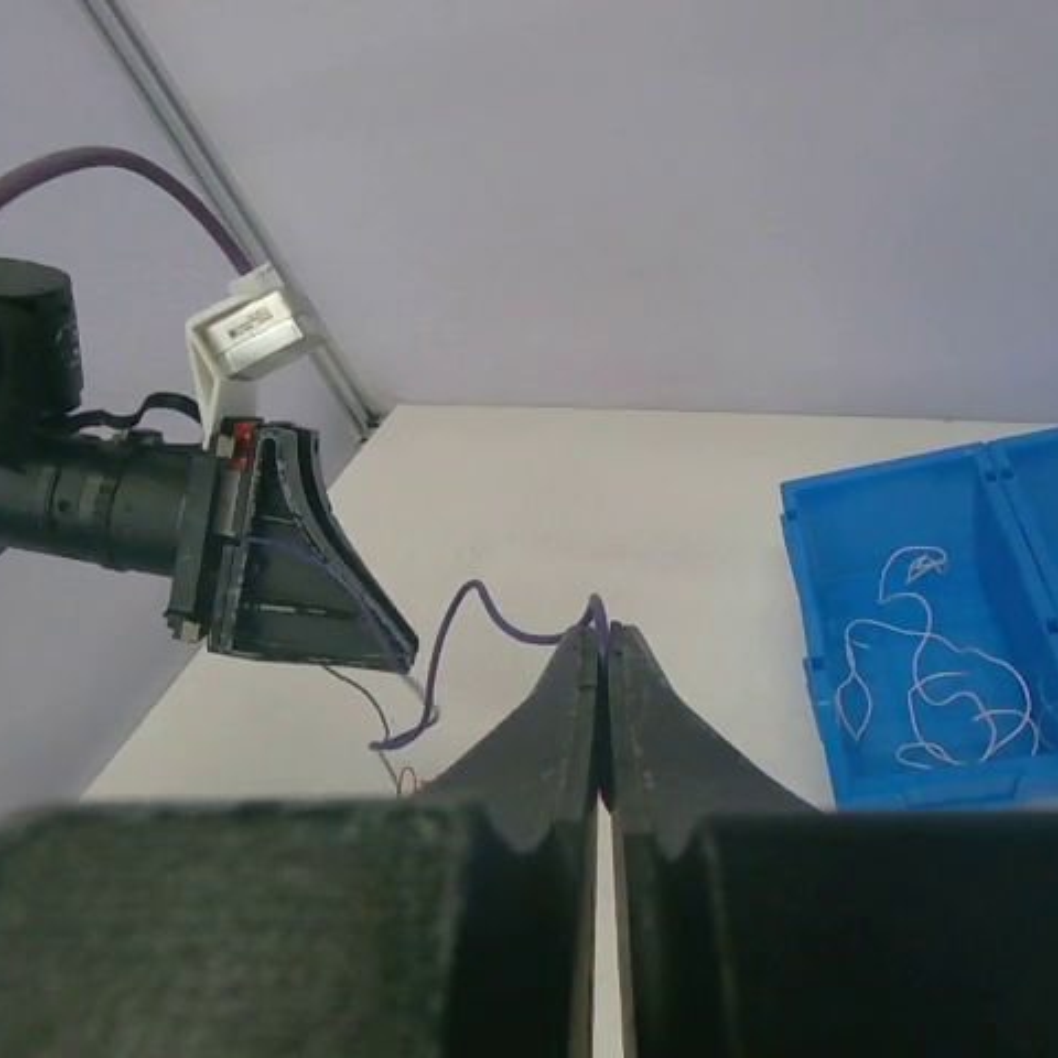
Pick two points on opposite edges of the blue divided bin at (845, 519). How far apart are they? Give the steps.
Physical span: about 15.0 cm
Opposite edges: (805, 661), (1052, 612)
Span in the image = sqrt((1052 - 805)^2 + (661 - 612)^2) = 252 px
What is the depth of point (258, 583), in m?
0.38
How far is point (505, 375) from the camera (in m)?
1.02
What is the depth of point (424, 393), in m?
1.11
